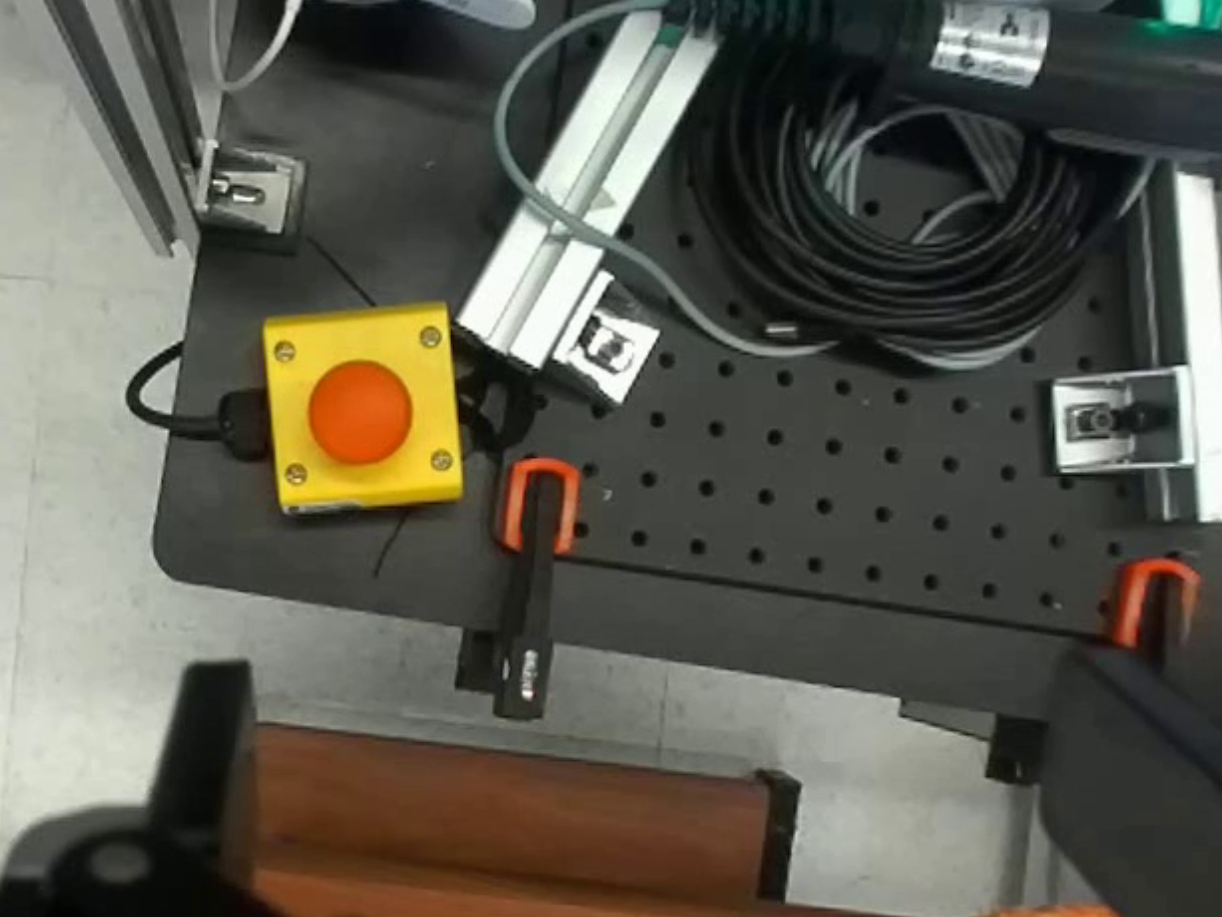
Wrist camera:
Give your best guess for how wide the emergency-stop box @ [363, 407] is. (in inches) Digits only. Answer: 2.9
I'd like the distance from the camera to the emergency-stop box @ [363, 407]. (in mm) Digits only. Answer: 539
